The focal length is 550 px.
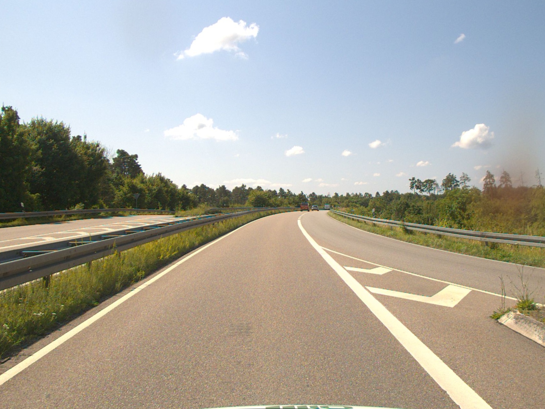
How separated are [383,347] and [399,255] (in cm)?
1185

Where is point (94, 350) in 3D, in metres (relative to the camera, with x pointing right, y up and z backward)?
(-1.82, -1.42, -5.65)

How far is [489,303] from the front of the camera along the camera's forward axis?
8.50 m

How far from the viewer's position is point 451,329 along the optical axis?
263 inches

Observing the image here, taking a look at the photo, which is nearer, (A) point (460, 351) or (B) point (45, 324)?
(A) point (460, 351)

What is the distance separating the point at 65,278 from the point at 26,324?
9.40ft

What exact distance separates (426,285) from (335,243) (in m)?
10.9

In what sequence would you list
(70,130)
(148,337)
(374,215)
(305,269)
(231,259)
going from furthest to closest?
(70,130) > (374,215) > (231,259) > (305,269) > (148,337)

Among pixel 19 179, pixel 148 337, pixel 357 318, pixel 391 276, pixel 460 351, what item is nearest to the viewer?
pixel 460 351

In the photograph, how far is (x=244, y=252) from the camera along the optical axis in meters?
17.4

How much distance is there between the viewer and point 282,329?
6690 mm

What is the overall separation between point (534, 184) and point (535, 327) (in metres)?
60.2

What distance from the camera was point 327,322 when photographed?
7.07 metres

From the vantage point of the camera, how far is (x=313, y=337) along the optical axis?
6.23 m

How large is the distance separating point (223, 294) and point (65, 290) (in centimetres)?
244

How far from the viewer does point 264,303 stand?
8344 mm

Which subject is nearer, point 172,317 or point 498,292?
point 172,317

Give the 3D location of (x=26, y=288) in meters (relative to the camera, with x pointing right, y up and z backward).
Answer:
(-3.21, -1.04, -7.23)

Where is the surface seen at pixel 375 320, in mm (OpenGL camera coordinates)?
(1349, -1450, -7222)

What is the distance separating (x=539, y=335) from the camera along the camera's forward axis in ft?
20.8

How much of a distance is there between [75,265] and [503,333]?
621cm

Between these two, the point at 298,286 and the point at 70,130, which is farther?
the point at 70,130

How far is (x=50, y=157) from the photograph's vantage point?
48.8 m
